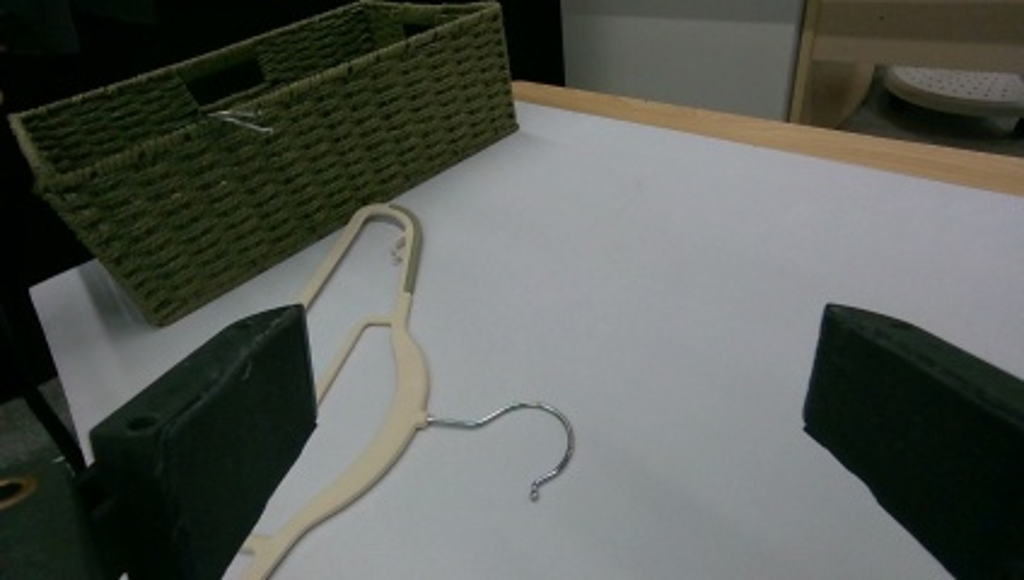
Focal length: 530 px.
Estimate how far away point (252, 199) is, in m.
0.390
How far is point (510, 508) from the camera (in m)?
0.229
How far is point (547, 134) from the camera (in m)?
0.528
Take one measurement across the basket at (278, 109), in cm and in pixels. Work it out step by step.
Physical span ≈ 36.9 cm
Edges: (69, 226), (510, 81)
Span in the image = √((510 − 69)² + (226 − 81)²) = 464 px
